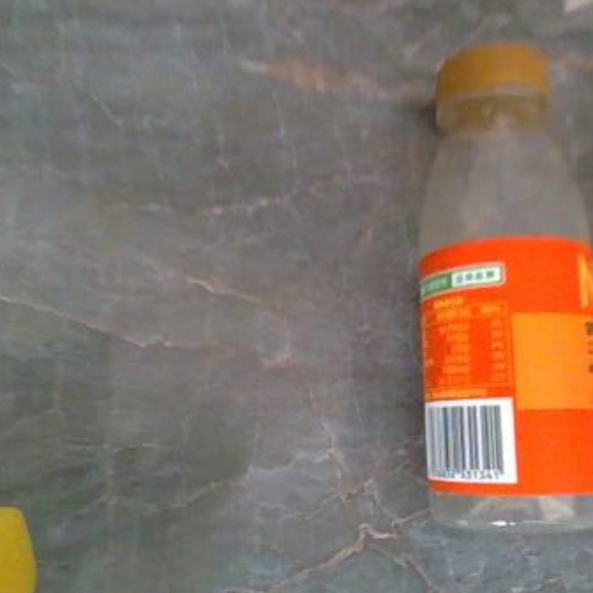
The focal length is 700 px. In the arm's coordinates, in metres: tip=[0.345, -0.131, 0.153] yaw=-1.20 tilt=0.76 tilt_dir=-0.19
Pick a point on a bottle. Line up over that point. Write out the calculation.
Bottle: pixel (516, 399)
Where the gripper would land: (178, 448)
Error right in the picture ≈ 0.084 m
Error up in the picture ≈ 0.014 m
Picture right, in the arm's axes = (cos(yaw), sin(yaw)) = (cos(-1.20), sin(-1.20)) = (0.362, -0.932)
Picture up, in the arm's axes = (-sin(yaw), cos(yaw)) = (0.932, 0.362)
Move = error right · picture right + error up · picture up = 0.084 · (0.362, -0.932) + 0.014 · (0.932, 0.362) = (0.043, -0.073) m
Target = tip + move = (0.345, -0.131) + (0.043, -0.073) = (0.388, -0.204) m
Length of the move = √(0.043² + (-0.073)²) = 0.085 m
Already lined up (within 0.02 m)? 0.085 ≥ 0.02, so no
